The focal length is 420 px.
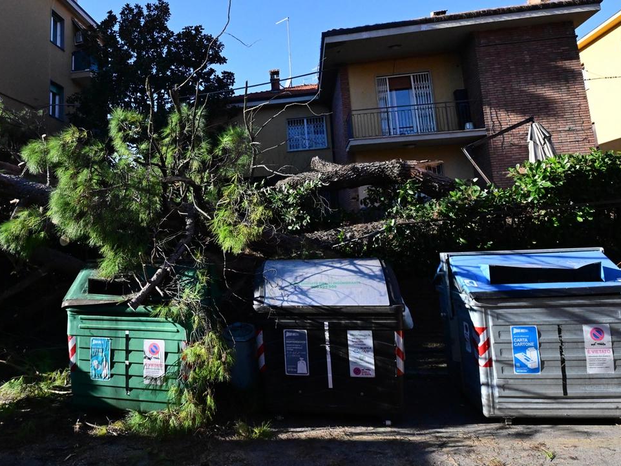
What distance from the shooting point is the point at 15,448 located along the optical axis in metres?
3.61

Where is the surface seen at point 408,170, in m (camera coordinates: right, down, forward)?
(1.84, -1.19, 8.14)

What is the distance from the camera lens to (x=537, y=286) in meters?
4.35

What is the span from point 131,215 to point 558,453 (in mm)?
4534

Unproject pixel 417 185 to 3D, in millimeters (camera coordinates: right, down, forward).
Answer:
(1966, -885, 8021)

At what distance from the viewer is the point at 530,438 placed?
13.1 feet

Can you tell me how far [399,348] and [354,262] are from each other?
1.06 meters

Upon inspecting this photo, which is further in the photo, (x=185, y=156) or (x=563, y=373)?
(x=185, y=156)

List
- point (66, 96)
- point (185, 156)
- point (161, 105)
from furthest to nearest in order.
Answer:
point (66, 96) → point (161, 105) → point (185, 156)

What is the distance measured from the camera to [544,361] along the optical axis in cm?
425

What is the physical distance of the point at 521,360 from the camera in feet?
13.9

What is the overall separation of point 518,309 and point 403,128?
1074 cm

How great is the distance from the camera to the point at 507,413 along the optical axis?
4258 mm

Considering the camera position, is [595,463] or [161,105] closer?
[595,463]

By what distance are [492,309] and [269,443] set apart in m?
2.51

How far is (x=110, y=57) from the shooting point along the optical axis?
530 inches

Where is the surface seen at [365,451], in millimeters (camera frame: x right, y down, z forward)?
(465, 1893, 3677)

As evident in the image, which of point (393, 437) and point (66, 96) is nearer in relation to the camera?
point (393, 437)

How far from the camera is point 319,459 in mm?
3527

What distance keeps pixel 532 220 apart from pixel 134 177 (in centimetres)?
594

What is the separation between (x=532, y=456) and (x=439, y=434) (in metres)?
0.76

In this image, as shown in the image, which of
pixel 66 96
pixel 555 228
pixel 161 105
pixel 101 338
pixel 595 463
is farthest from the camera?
pixel 66 96

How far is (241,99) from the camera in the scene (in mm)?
15735
